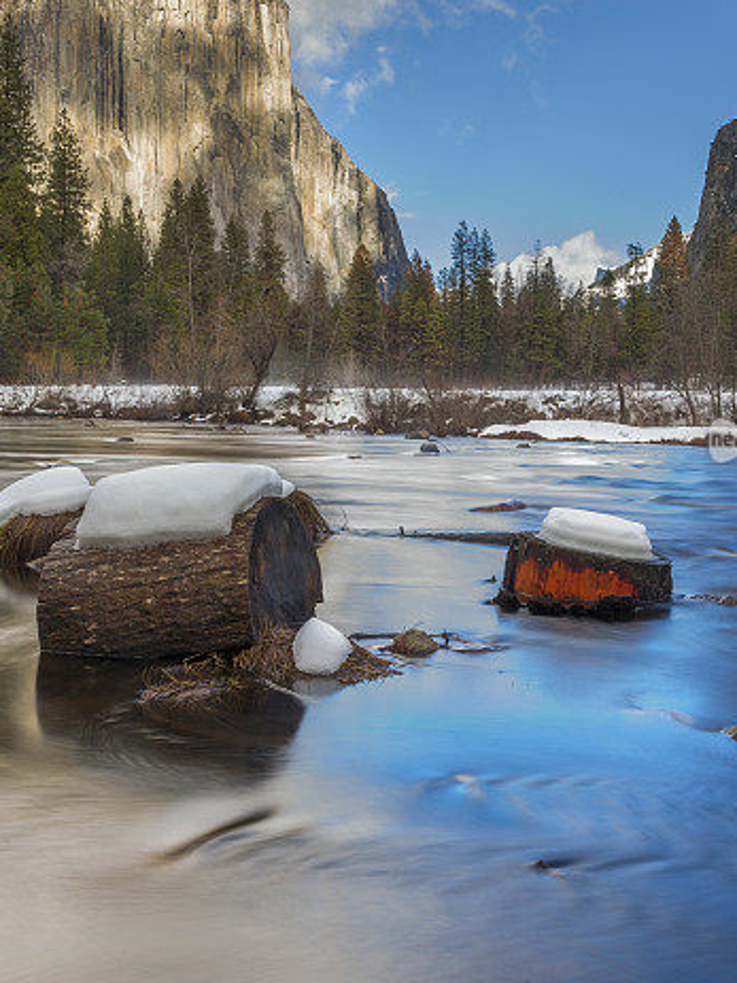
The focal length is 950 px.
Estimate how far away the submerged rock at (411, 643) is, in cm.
633.6
